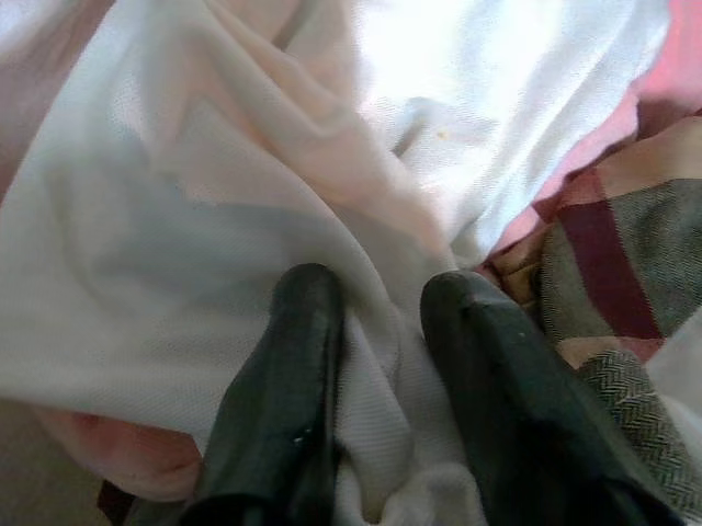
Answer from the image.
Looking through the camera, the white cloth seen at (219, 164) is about 9.5 cm away.
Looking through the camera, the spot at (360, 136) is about 10.0 cm away.
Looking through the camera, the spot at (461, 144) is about 11.8 cm away.
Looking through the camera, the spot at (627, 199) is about 12.9 cm away.
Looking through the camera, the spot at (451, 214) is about 11.7 cm away.
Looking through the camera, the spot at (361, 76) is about 10.4 cm away.
